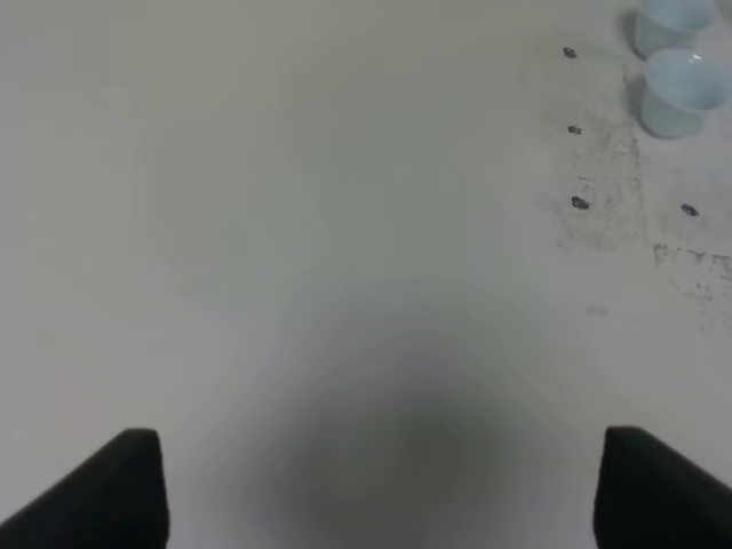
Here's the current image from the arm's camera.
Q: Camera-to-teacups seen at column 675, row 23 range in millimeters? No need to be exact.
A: Roughly 531 mm.
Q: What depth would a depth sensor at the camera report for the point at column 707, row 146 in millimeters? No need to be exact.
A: Roughly 487 mm.
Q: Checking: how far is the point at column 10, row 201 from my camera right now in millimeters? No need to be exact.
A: Roughly 405 mm.
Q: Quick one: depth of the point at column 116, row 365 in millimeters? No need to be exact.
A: Roughly 357 mm.
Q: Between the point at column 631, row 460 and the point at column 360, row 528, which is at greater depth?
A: The point at column 360, row 528.
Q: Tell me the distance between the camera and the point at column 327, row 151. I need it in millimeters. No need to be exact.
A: Roughly 450 mm.
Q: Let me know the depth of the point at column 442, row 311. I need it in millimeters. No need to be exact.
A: Roughly 394 mm.
